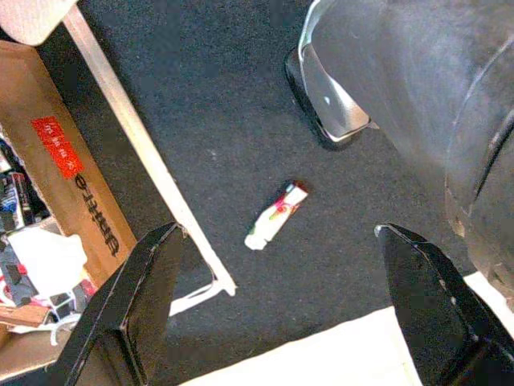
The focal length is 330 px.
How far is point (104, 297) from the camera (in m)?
0.072
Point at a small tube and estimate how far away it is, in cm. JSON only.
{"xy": [276, 215], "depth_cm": 61.4}
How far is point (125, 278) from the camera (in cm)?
7.6
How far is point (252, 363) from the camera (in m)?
0.796
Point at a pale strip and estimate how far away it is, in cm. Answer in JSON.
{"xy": [144, 162], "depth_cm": 60.6}
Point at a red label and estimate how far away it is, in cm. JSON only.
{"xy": [58, 146], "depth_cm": 49.6}
